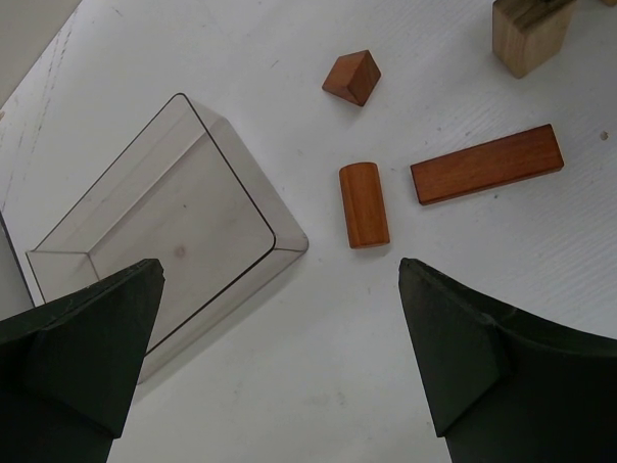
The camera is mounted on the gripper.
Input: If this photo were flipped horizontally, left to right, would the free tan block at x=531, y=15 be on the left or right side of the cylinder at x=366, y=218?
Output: left
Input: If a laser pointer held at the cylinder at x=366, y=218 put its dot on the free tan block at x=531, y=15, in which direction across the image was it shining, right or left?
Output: right
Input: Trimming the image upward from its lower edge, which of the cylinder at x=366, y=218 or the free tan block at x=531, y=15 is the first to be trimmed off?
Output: the cylinder
